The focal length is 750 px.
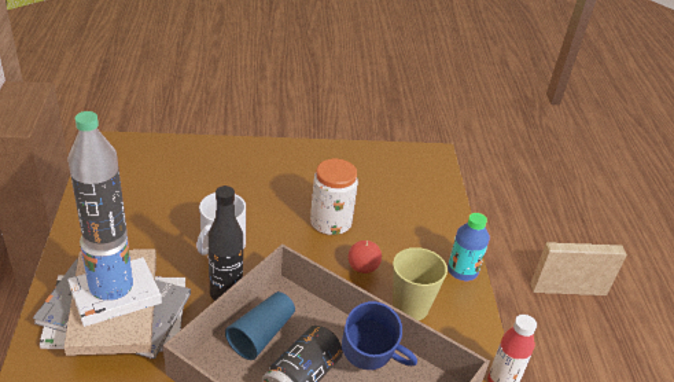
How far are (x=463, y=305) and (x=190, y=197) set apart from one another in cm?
57.9

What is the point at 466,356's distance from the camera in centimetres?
117.6

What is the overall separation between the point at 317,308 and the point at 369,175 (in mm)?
407

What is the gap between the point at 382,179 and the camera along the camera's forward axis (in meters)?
1.61

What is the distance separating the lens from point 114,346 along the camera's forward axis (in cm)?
113.9

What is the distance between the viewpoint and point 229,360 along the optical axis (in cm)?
119.3

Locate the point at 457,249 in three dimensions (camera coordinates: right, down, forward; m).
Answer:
(0.214, 0.105, 1.363)

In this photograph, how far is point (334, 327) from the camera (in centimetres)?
127.1

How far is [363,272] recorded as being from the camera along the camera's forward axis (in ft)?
4.48

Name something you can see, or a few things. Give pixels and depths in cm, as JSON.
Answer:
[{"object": "cup", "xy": [420, 272], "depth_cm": 132.1}, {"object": "bottle", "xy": [96, 186], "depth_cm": 103.2}, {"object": "jar", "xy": [334, 197], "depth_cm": 139.1}, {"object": "mug", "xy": [374, 337], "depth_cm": 118.4}]

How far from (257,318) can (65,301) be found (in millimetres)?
338

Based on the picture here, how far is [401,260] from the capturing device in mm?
1296

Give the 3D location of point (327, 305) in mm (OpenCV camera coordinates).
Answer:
(-17, 202, 1309)

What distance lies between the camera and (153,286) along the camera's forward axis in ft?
3.97

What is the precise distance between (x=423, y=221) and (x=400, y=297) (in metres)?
0.27
